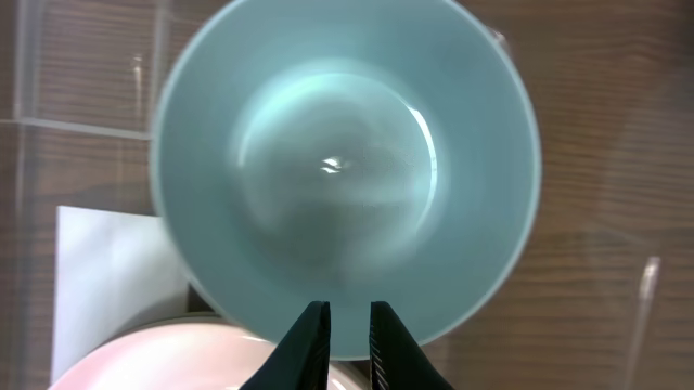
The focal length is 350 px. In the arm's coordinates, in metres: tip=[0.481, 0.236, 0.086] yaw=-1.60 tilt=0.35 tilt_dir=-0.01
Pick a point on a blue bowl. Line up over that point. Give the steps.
Blue bowl: pixel (345, 145)
Spot straight below the gripper: (345, 255)
Offset right in the picture ≈ 0.000 m
Offset up in the picture ≈ 0.052 m
Picture right, in the arm's axes = (cos(yaw), sin(yaw)) = (cos(-1.60), sin(-1.60)) = (-0.029, -1.000)
Picture up, in the arm's axes = (-sin(yaw), cos(yaw)) = (1.000, -0.029)
Move = offset right · picture right + offset up · picture up = 0.000 · (-0.029, -1.000) + 0.052 · (1.000, -0.029) = (0.052, -0.002) m
Goal = tip + move = (0.481, 0.236) + (0.052, -0.002) = (0.533, 0.234) m
Distance to move = √(0.052² + (-0.002)²) = 0.052 m
Lined up already (within 0.02 m)? 0.052 ≥ 0.02, so no
